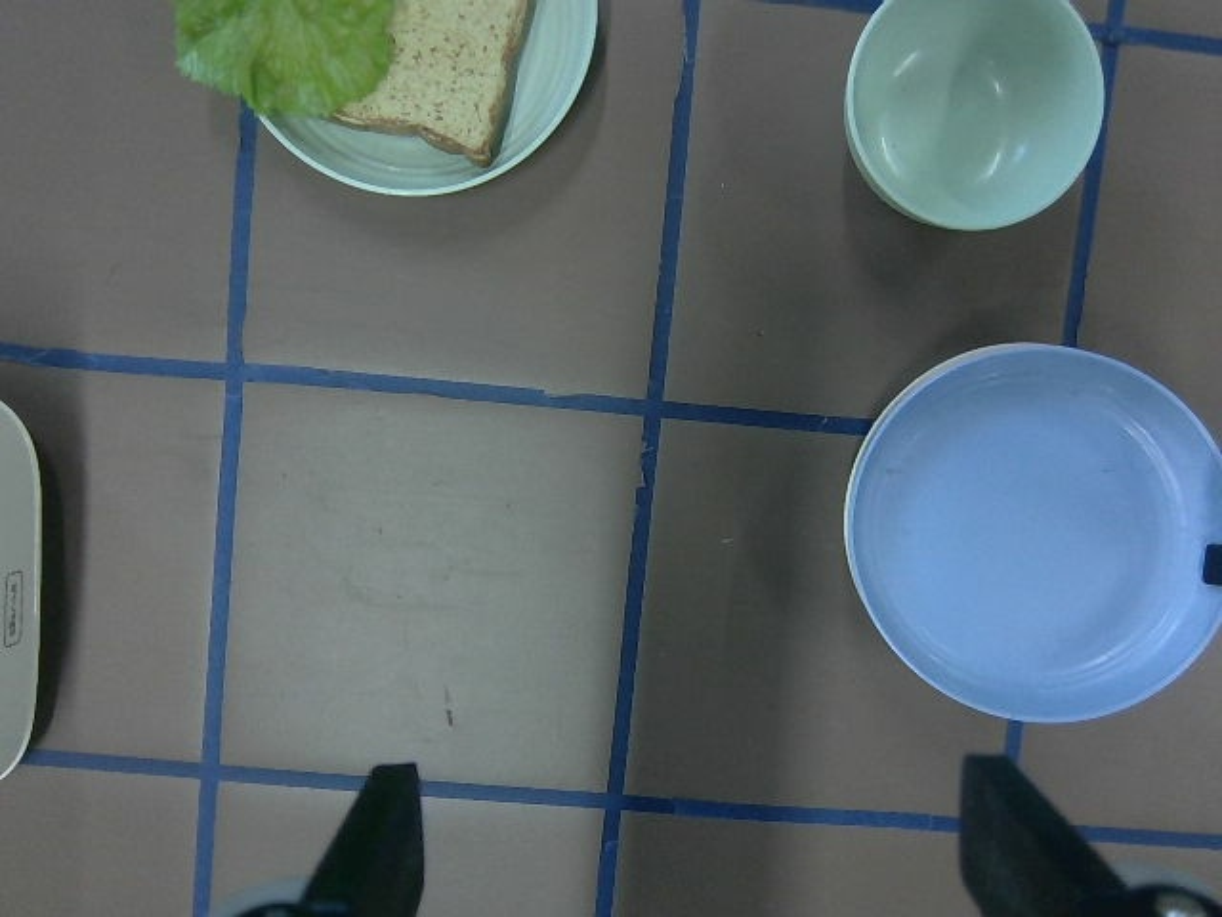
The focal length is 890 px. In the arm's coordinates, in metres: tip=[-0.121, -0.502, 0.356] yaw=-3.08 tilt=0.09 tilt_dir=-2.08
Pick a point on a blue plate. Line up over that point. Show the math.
Blue plate: at (1041, 526)
Where the gripper would land: (614, 535)
Gap right in the image ≈ 0.252 m
Gap up in the image ≈ -0.002 m
Image right, in the arm's axes = (cos(yaw), sin(yaw)) = (cos(-3.08), sin(-3.08)) = (-0.998, -0.062)
Image up, in the arm's axes = (-sin(yaw), cos(yaw)) = (0.062, -0.998)
Move = gap right · image right + gap up · image up = 0.252 · (-0.998, -0.062) + (-0.002) · (0.062, -0.998) = (-0.252, -0.014) m
Goal = tip + move = (-0.121, -0.502) + (-0.252, -0.014) = (-0.373, -0.516) m
Distance to move = √((-0.252)² + (-0.014)²) = 0.252 m
Already lined up (within 0.02 m)? 0.252 ≥ 0.02, so no
